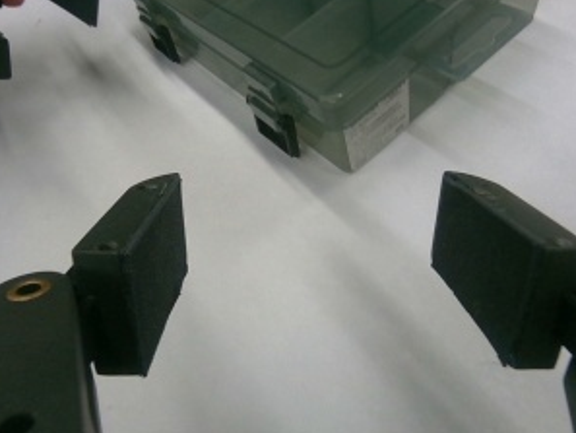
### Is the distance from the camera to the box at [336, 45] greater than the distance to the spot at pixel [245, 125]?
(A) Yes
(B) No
(B)

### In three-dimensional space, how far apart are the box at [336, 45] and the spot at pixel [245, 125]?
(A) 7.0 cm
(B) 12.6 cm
(A)

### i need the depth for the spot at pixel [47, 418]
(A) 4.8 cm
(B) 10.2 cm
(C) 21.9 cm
(A)

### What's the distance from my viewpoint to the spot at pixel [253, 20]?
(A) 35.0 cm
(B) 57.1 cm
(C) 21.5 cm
(C)

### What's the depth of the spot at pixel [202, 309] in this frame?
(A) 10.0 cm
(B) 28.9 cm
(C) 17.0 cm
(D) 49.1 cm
(C)

